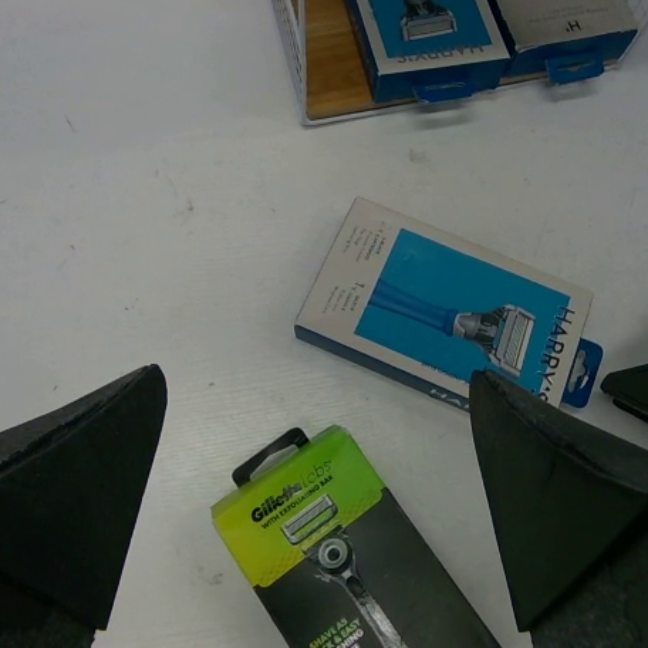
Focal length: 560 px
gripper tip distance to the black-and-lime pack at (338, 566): 22 centimeters.
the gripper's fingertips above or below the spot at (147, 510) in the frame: Above.
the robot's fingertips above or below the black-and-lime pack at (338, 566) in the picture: Above.
